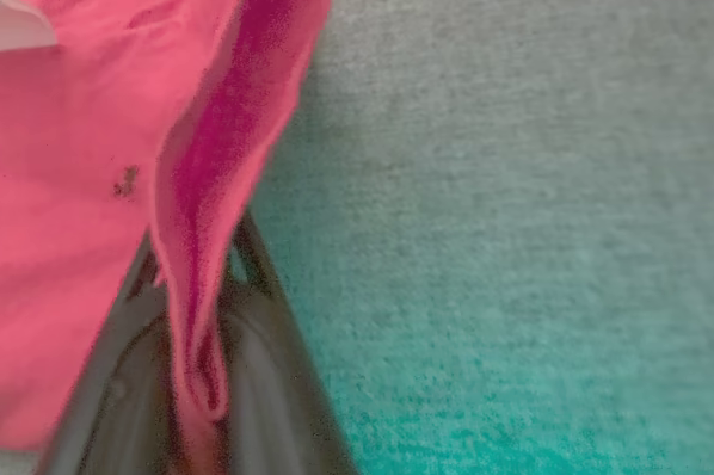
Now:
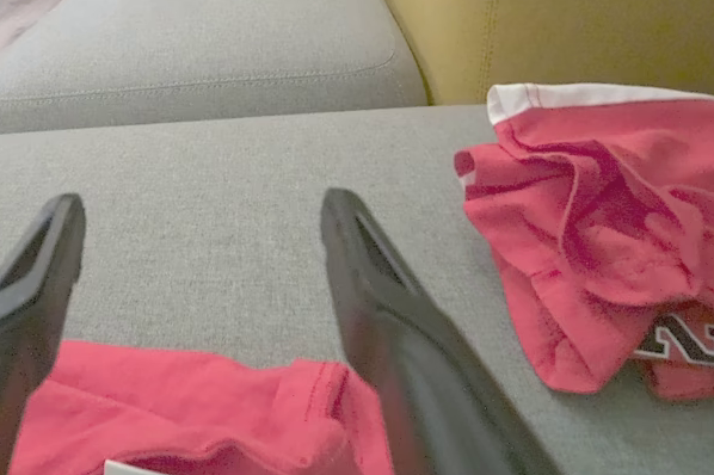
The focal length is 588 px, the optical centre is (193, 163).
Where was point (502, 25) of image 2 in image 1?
out of view
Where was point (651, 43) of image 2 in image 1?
out of view
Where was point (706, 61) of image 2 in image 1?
out of view
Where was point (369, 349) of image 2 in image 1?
on the gripper
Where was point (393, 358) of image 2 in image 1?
on the gripper
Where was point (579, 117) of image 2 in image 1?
out of view
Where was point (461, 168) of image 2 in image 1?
out of view
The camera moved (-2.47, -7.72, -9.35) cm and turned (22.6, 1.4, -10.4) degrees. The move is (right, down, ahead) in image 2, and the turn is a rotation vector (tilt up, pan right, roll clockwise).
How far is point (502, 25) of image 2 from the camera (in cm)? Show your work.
Match in image 1: out of view, so can't triangulate
Depth by eye: about 54.6 cm
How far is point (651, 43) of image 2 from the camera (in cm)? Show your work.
Match in image 1: out of view, so can't triangulate
Depth by eye: about 51.7 cm
